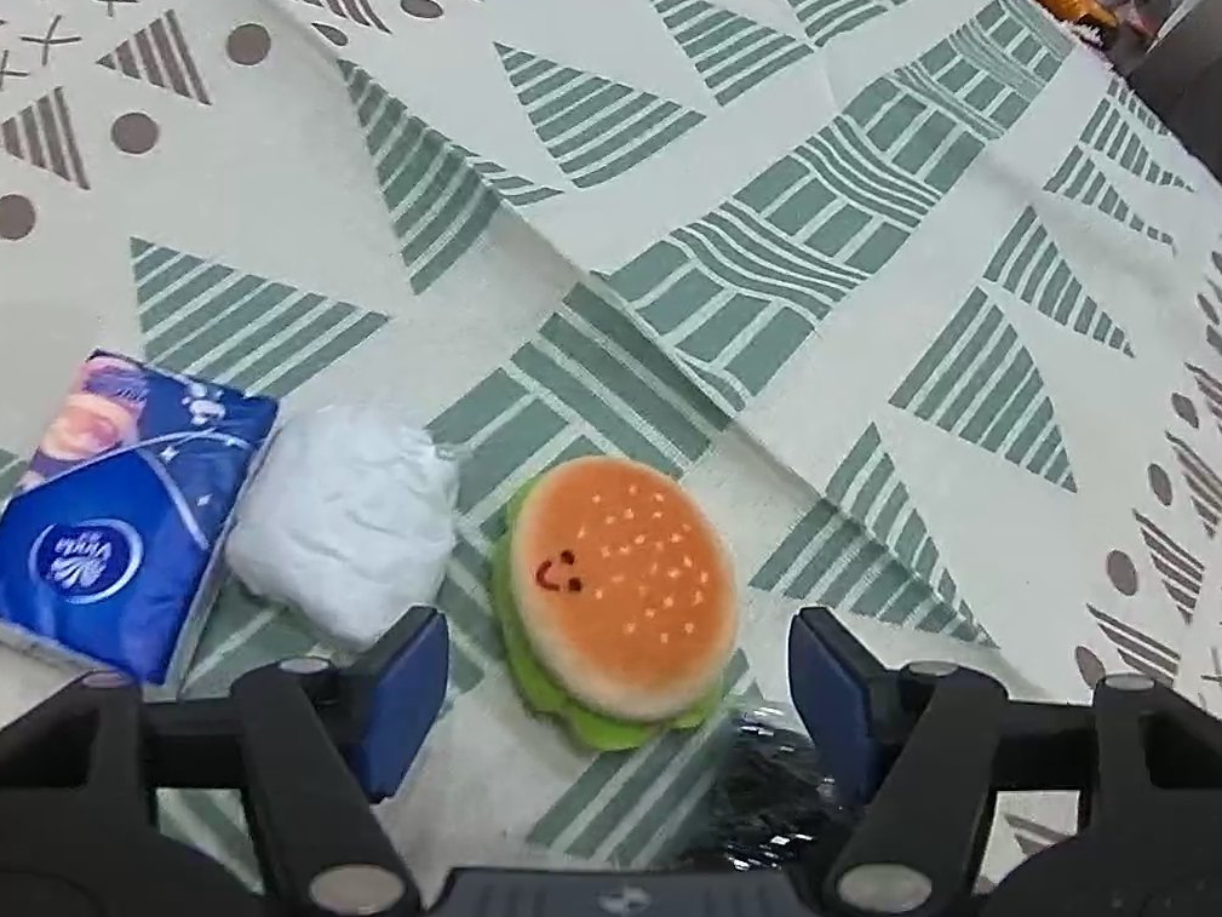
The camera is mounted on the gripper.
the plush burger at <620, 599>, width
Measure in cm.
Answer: 5.1
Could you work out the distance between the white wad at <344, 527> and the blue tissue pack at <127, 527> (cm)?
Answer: 4.6
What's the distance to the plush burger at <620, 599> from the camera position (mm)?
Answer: 177
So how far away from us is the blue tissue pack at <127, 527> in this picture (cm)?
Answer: 16.2
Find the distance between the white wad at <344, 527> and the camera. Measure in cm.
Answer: 16.9
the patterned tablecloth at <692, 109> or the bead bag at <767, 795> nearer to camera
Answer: bead bag
